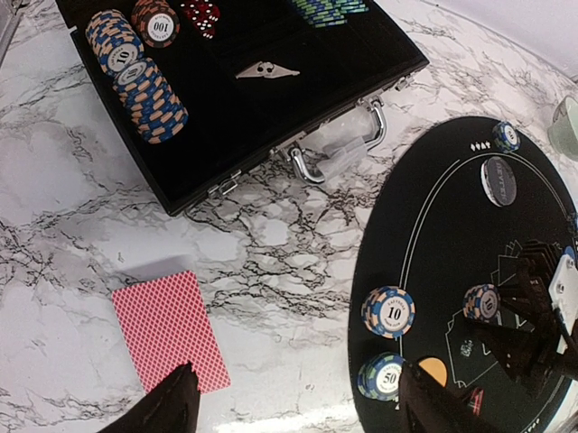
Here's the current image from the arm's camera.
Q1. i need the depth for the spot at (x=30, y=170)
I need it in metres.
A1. 0.192 metres.

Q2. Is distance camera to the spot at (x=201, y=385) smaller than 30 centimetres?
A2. Yes.

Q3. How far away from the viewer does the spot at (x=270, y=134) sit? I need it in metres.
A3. 0.214 metres.

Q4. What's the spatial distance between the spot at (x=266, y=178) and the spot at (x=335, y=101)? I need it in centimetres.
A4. 8.4 centimetres.

